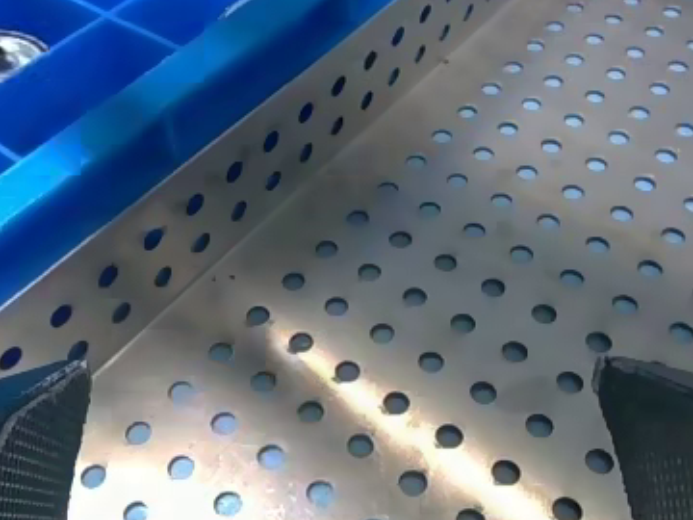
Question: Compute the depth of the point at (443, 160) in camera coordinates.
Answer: approx. 10 inches

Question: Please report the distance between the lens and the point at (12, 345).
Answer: approx. 7 inches

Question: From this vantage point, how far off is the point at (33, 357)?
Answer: approx. 7 inches

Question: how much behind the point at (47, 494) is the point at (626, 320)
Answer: approx. 5 inches

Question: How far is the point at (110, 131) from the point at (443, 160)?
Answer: approx. 5 inches

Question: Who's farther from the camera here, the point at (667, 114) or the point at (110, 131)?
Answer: the point at (667, 114)

